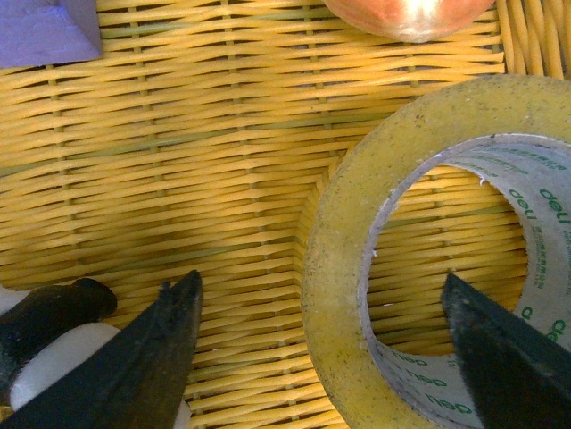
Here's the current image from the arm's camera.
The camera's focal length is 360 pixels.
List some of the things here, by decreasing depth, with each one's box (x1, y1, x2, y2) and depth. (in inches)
orange round object: [324, 0, 493, 43], 4.4 in
purple block: [0, 0, 102, 68], 4.3 in
clear tape roll: [302, 75, 571, 429], 3.6 in

